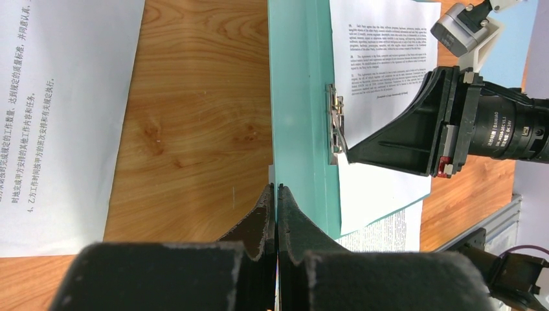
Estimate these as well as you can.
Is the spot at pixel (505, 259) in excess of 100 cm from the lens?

no

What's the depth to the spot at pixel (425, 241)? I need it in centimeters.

49.8 cm

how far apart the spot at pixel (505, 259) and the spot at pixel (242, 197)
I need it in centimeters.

51.9 cm

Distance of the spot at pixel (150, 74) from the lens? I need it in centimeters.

22.8 cm

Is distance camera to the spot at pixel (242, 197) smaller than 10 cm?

no

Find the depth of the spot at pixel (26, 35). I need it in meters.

0.185 m

